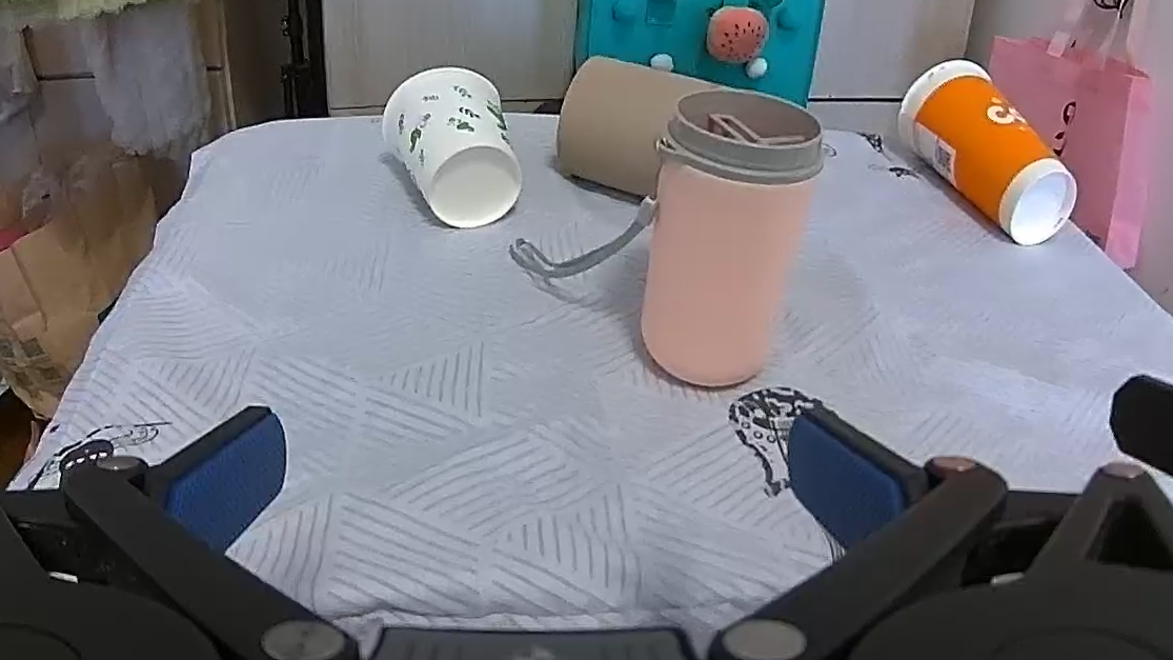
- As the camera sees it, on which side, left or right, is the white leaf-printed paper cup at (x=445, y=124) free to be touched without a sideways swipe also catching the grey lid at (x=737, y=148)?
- Left
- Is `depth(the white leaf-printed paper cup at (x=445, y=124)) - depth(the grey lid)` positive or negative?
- Positive
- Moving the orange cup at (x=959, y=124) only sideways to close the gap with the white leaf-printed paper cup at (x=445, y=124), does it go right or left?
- Left
